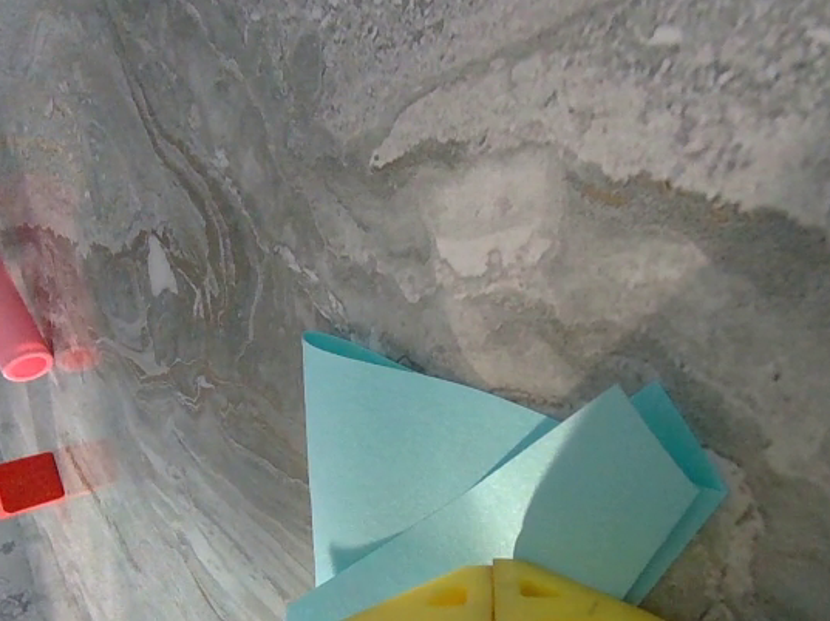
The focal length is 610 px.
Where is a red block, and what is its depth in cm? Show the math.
Pixel: (27, 484)
Edge pixels: (17, 460), (32, 509)
Span in pixels = √((32 − 17)² + (509 − 460)²) = 51 px
Physical span ≈ 3.0 cm
Depth = focal length × physical span / span in pixels = 610 × 3.0 / 51 = 35.9 cm
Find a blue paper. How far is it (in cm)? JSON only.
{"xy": [589, 499], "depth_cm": 7.8}
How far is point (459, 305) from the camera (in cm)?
9.0
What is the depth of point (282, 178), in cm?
11.8
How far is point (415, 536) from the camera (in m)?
0.104
